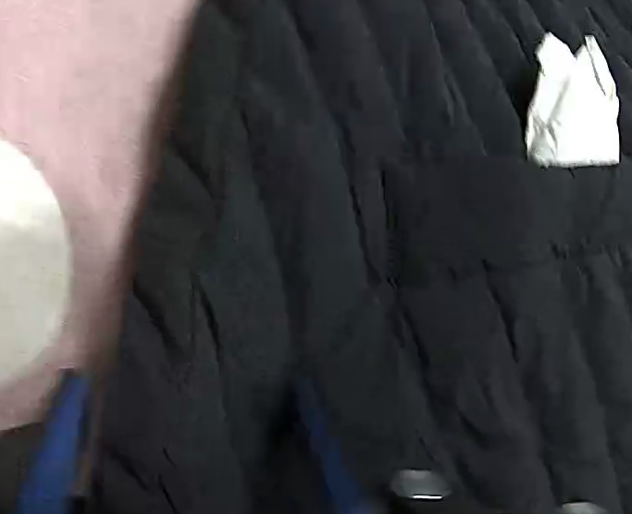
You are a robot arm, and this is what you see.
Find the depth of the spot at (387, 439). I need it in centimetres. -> That's 13.4 cm.
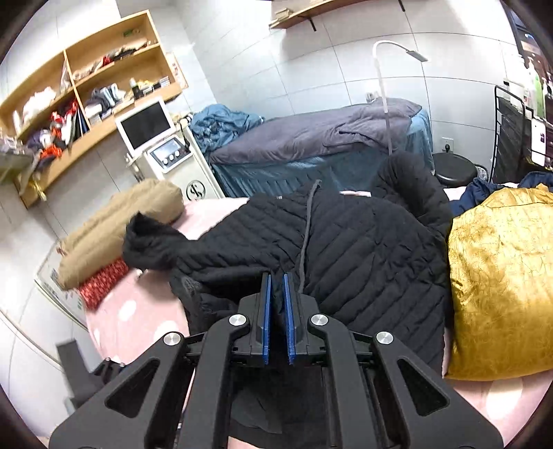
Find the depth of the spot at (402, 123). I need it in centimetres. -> That's 71.6 cm.
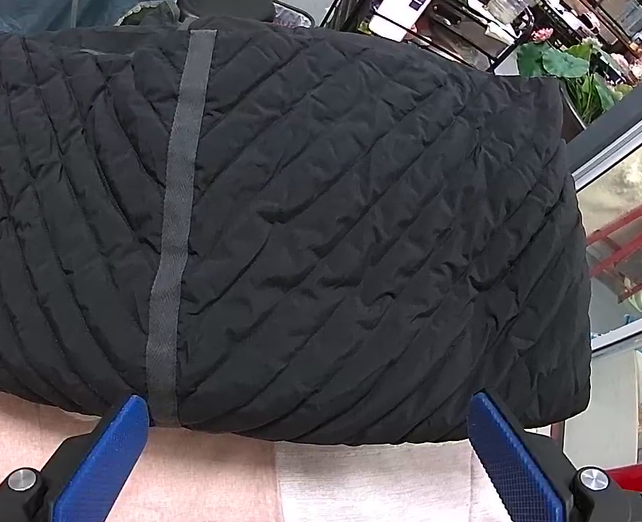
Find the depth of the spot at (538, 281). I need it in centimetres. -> That's 22.8 cm.
